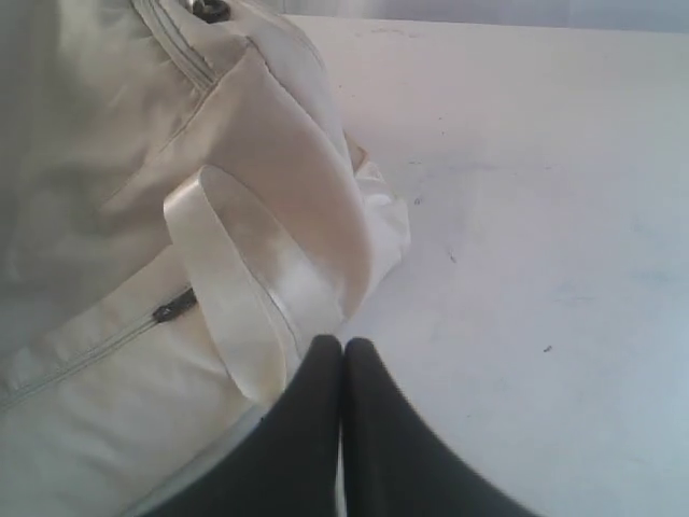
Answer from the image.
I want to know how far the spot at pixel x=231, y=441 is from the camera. 0.332 m.
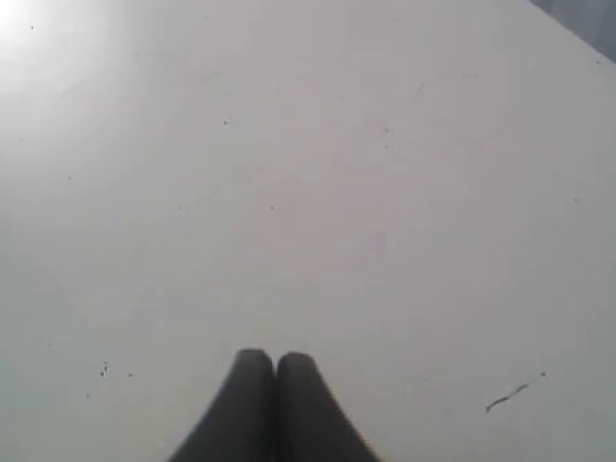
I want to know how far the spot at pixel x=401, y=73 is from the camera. 0.533 m.
